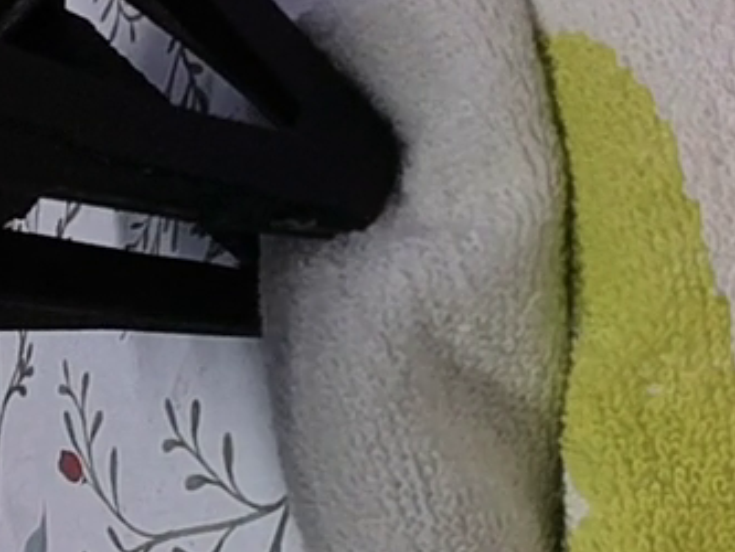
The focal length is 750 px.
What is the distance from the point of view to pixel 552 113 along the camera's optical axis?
3.57 inches

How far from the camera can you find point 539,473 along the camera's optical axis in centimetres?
8.2

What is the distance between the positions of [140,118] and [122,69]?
0.066 metres

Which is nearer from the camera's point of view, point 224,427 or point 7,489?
point 224,427

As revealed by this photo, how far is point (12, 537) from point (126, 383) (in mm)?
67

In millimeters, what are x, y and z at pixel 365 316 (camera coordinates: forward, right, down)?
(88, 0, 5)

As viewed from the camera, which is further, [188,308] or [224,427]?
[224,427]

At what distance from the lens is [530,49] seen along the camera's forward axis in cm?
9.1

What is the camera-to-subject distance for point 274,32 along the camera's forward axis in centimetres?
9.7

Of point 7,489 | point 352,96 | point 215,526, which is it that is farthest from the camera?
point 7,489

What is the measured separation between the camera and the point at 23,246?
4.47 inches

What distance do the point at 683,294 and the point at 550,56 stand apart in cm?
3.5

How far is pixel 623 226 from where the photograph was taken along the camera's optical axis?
8.4cm

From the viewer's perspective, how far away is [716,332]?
3.04 inches

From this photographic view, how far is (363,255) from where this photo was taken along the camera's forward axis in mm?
93

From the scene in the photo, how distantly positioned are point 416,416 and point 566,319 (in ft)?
0.073

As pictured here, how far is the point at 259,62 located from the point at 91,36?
61mm

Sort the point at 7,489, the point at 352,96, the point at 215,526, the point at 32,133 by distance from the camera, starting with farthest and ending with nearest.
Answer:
the point at 7,489
the point at 215,526
the point at 352,96
the point at 32,133

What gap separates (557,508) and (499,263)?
0.030 m

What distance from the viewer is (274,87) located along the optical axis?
9.7cm

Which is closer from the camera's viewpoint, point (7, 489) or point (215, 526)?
point (215, 526)

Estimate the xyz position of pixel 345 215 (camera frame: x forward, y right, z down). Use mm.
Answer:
(93, -3, -7)

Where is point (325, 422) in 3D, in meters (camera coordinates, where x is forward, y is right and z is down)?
(0.085, -0.005, 0.017)
